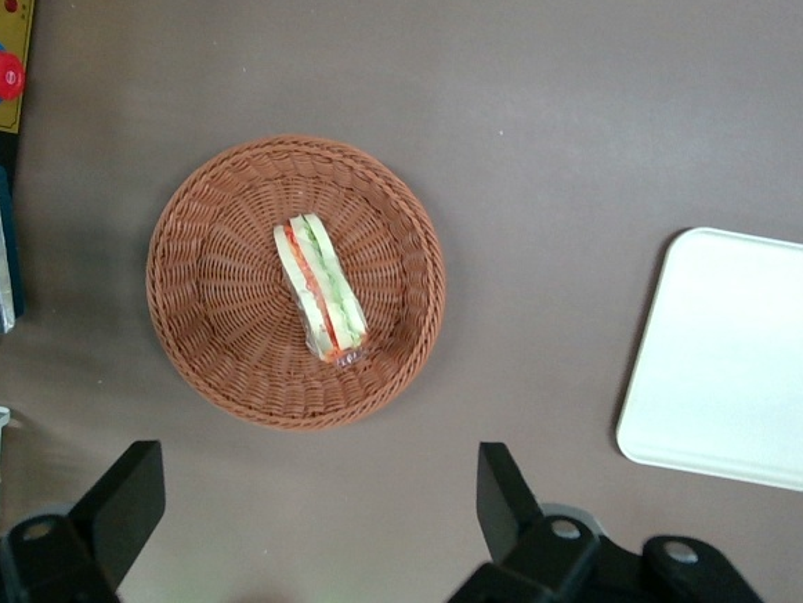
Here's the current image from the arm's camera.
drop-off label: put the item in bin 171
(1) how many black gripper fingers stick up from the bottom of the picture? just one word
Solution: two
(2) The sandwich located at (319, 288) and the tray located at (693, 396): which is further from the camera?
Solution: The tray
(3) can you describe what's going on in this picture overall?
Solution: it's a view down onto a plain grey surface, with some wrapped food sitting in a round brown wicker basket. a white tray with rounded corners is partly in view on the right, and some colourful items are cut off at the left edge. black gripper parts show along the bottom.
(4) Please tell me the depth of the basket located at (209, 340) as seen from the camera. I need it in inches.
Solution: 22.4 in
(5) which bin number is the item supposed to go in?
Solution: bin 171
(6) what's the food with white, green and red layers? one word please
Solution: sandwich
